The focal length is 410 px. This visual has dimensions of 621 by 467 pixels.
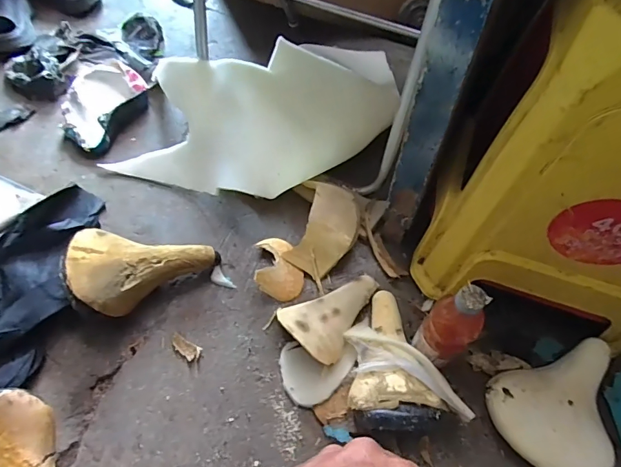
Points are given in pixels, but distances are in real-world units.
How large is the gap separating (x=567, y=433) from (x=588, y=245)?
271 millimetres

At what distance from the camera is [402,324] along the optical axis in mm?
695

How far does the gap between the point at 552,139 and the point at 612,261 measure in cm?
20.7

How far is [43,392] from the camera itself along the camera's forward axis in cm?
63.8

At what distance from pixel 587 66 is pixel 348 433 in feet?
1.79

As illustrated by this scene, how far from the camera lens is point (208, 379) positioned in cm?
66.0

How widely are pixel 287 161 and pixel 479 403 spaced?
51.2cm

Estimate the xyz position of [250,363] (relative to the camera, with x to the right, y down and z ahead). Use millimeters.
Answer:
(-98, 213, 675)

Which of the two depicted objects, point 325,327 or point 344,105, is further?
point 344,105

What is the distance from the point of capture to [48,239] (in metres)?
0.74

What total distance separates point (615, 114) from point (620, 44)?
0.07 metres

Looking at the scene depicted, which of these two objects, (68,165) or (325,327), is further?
(68,165)

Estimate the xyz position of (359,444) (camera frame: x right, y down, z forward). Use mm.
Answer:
(29, 123, 239)

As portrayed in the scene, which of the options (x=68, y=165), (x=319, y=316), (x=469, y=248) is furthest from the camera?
(x=68, y=165)

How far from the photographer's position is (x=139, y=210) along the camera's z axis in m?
0.81

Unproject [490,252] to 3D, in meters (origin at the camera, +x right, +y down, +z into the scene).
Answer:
(0.257, 0.028, 0.588)

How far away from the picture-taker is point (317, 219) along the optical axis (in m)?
0.72

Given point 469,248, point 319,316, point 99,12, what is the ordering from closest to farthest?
1. point 469,248
2. point 319,316
3. point 99,12

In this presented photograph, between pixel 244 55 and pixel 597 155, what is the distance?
90.2 cm

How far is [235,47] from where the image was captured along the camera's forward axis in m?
1.09

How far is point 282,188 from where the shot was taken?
75.8 cm

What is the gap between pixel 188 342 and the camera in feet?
2.25
